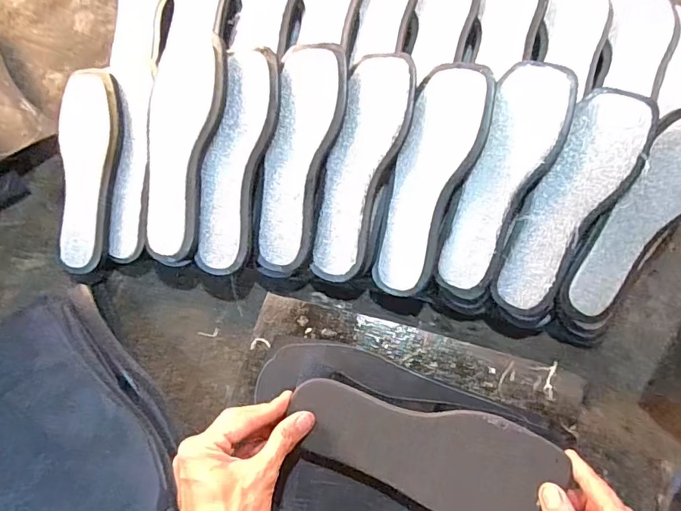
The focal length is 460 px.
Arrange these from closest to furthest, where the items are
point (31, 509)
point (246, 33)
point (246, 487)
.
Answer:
point (246, 487), point (31, 509), point (246, 33)

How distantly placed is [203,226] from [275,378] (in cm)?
17.9

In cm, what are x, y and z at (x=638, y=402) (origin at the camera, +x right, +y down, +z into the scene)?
(32.3, 16.0, 48.7)

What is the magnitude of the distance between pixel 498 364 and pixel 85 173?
1.621 ft

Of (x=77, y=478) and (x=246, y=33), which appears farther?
(x=246, y=33)

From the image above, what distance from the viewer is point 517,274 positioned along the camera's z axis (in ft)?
1.553

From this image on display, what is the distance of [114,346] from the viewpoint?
49.2cm

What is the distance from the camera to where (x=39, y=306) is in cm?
51.8

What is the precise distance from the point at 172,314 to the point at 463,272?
0.333 meters

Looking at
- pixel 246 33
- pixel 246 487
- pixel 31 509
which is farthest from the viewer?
pixel 246 33

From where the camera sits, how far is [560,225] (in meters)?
0.460

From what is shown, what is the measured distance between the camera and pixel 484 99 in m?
0.461

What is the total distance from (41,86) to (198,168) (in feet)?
0.956

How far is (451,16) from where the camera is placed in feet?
1.791

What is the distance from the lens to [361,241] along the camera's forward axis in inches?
19.10

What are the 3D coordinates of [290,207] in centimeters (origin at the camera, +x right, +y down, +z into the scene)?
(-5.3, -4.9, 49.4)

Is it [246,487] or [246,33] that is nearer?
[246,487]

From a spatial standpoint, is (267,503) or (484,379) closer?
(267,503)

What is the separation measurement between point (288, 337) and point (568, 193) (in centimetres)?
31.7

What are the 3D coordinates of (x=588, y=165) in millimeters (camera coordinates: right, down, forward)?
(246, -88, 457)

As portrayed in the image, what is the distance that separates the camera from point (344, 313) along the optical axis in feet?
1.559

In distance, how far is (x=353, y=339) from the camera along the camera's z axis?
0.464m

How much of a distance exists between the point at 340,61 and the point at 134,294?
34.6 centimetres
